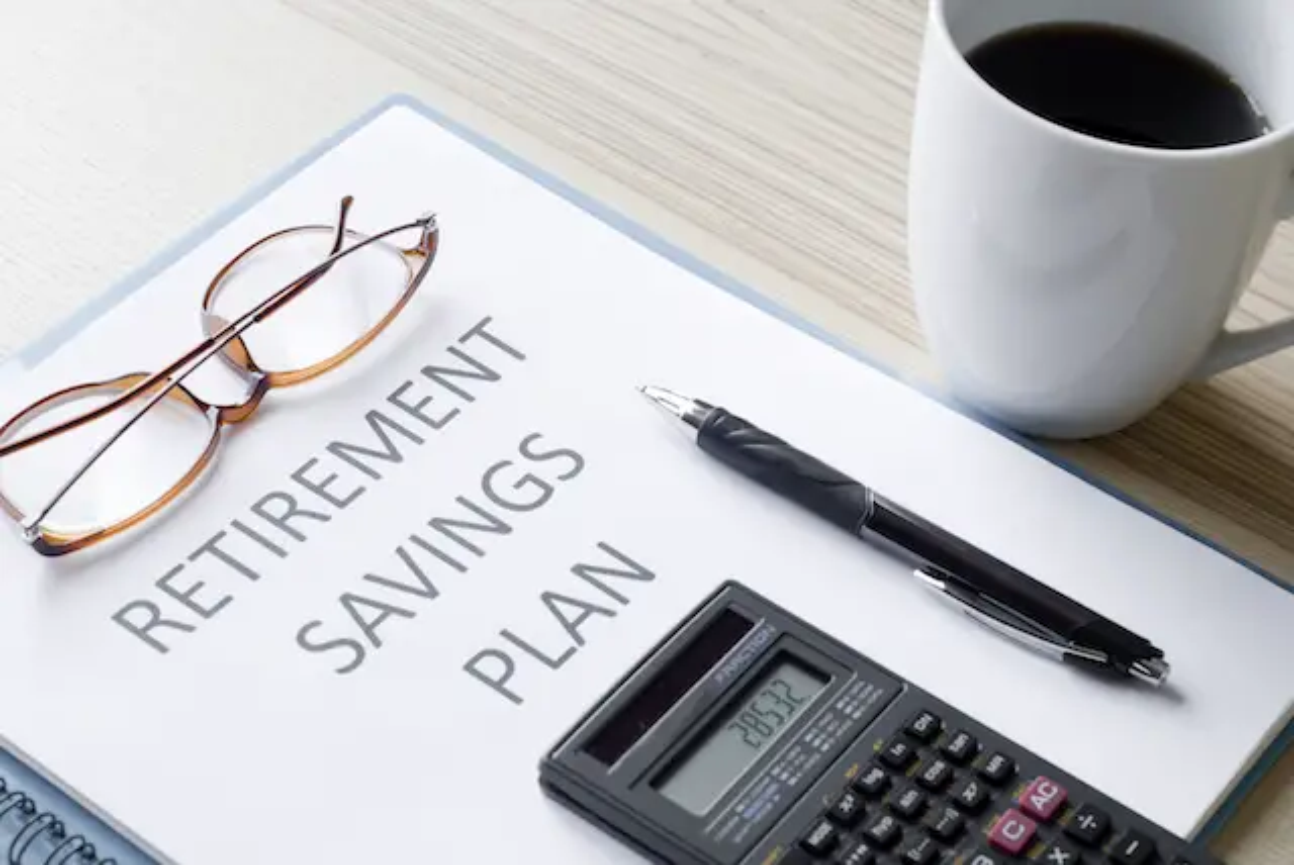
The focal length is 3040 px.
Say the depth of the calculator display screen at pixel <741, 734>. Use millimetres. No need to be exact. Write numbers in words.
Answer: six hundred twenty-one millimetres
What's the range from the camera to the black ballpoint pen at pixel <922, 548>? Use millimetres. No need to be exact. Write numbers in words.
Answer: six hundred fifty-four millimetres
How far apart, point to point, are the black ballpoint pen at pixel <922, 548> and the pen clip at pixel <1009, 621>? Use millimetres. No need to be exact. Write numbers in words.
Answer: twenty-five millimetres
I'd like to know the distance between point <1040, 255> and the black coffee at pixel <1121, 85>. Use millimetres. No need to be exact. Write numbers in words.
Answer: fifty-four millimetres
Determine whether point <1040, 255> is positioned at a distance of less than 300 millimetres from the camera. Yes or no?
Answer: no
